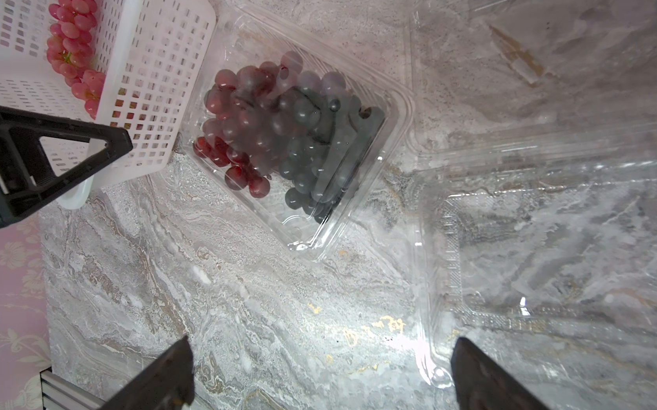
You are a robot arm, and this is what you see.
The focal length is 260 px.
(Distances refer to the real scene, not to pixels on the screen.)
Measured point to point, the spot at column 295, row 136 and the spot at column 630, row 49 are 8.5 in apart.
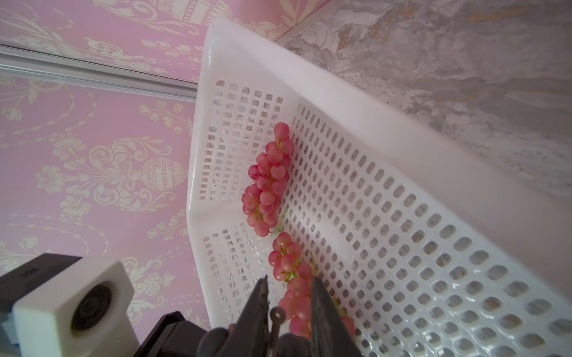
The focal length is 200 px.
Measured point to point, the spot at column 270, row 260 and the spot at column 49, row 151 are 19.8 in apart.
